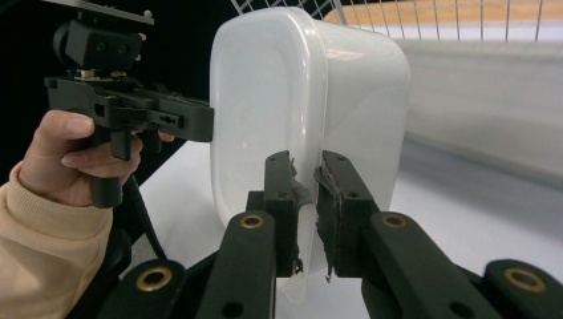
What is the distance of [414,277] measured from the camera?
0.052 m

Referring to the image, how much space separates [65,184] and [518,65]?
442 mm

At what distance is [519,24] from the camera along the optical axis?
0.329m

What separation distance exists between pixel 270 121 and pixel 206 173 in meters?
0.341

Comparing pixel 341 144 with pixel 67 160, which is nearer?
pixel 341 144

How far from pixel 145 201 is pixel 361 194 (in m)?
0.503

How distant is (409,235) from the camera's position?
65 mm

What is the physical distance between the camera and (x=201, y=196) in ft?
1.438

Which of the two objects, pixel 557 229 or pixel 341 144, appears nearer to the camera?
pixel 341 144

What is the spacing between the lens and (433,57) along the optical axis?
359 mm

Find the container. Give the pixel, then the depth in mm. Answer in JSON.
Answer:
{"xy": [299, 87], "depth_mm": 105}

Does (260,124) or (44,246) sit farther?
(44,246)

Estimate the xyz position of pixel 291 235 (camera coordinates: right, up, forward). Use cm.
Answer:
(0.3, -2.0, 7.5)

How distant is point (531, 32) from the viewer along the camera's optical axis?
0.313 metres

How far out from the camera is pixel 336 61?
115mm

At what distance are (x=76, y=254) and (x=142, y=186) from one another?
0.925 ft

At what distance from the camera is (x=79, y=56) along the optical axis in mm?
205

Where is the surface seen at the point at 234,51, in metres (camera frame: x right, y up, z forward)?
(-0.028, 0.066, 0.176)
